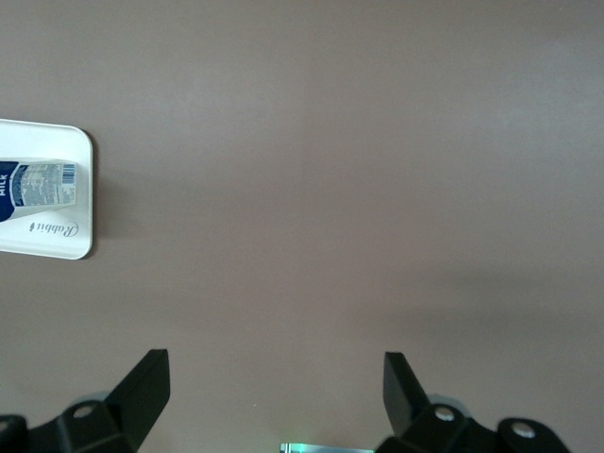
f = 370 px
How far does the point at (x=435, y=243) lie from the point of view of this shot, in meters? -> 0.576
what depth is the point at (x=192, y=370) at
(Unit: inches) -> 25.3
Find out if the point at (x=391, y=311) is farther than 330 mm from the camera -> Yes
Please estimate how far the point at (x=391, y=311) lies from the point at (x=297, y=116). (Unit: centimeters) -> 34.7
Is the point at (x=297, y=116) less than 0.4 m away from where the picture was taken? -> No
